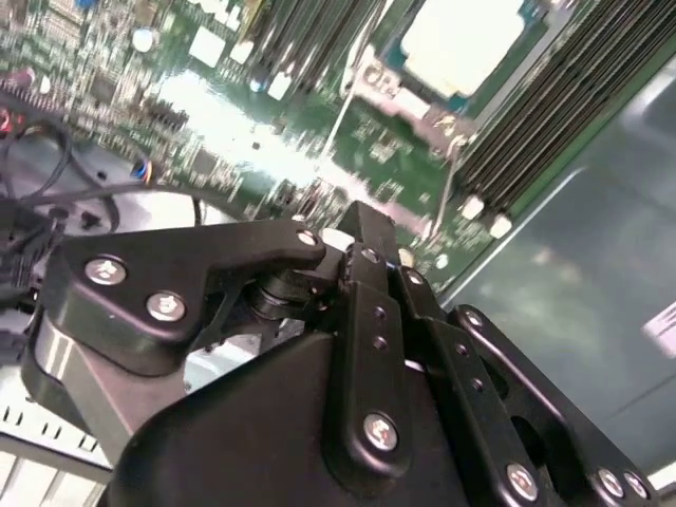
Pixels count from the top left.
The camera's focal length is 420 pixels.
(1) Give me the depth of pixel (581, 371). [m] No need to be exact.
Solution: That's 0.27 m.
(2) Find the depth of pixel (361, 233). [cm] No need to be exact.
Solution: Somewhere near 15 cm.
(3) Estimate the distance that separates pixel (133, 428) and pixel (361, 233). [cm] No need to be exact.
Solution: approx 10 cm
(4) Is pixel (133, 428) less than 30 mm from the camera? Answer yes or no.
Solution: no
